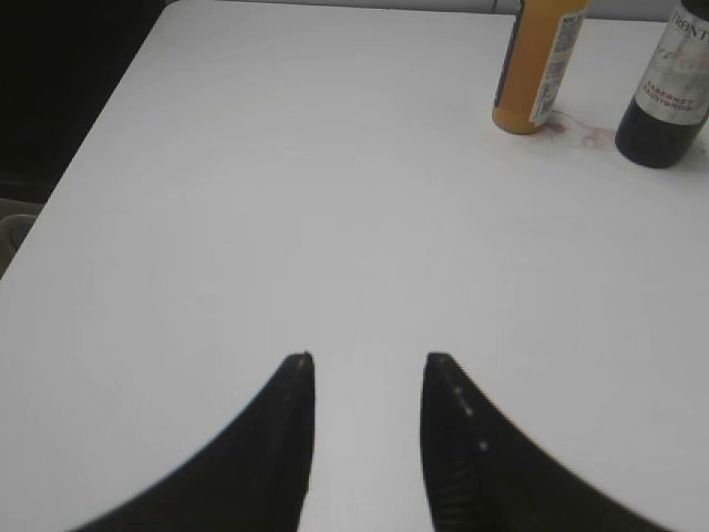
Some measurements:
Does the TCP fall short of the bottle near (547,24) after 60 centimetres along its heading?
A. Yes B. No
=> B.
How far is the bottle near (547,24) laterally from where the fingertips are?
A. left 14.2 centimetres B. right 14.2 centimetres
=> B.
